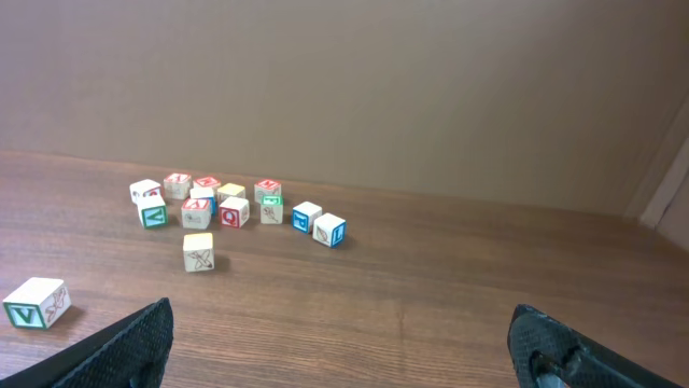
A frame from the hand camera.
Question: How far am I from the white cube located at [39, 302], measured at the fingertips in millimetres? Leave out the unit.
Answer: 321

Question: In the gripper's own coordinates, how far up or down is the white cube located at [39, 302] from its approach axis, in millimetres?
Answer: 131 down

